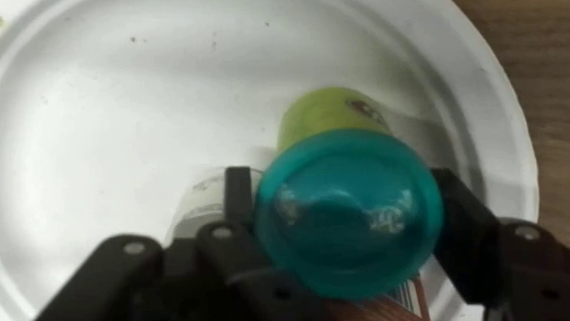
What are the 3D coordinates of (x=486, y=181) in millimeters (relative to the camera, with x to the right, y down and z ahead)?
(63, 6, 185)

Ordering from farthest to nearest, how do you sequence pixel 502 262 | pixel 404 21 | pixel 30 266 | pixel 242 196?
pixel 30 266, pixel 404 21, pixel 242 196, pixel 502 262

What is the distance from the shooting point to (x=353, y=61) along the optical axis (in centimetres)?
18.3

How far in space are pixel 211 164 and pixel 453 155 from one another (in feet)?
0.276

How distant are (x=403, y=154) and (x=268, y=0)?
2.61 inches

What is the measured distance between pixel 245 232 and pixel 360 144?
0.039m

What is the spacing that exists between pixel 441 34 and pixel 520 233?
0.208 ft

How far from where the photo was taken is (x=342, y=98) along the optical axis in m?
0.178

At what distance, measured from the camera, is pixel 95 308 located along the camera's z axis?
0.097 m

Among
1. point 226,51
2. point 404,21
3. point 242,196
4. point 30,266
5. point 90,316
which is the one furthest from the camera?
point 30,266

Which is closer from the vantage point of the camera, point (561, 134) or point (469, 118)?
point (469, 118)

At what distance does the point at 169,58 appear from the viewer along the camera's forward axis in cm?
19.0

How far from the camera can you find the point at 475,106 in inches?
6.86

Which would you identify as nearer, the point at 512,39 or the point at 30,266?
the point at 512,39

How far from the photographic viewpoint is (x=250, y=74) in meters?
0.190

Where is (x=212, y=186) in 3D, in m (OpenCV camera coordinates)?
(-0.025, 0.009, 0.196)

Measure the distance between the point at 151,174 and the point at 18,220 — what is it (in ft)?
0.200

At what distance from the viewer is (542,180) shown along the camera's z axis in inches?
8.09

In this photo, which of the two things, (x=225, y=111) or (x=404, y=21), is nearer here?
(x=404, y=21)

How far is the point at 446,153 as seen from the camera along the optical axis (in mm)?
191

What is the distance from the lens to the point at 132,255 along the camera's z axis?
0.112 metres

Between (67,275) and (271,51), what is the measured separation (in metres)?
0.132

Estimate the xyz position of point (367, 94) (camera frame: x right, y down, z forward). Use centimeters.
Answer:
(2.7, -2.2, 18.8)
